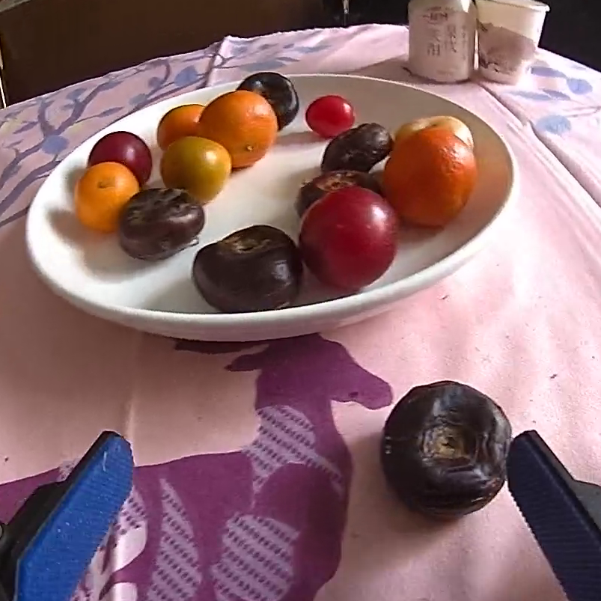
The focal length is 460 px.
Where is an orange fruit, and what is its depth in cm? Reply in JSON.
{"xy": [430, 176], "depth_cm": 18.4}
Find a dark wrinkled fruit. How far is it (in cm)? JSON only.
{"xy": [443, 453], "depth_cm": 12.5}
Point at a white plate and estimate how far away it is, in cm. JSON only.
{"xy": [81, 264], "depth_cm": 19.9}
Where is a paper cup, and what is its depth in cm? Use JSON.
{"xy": [510, 21], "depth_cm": 33.3}
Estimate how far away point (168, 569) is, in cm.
12.0
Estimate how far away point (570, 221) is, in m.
0.226
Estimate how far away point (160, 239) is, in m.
0.195
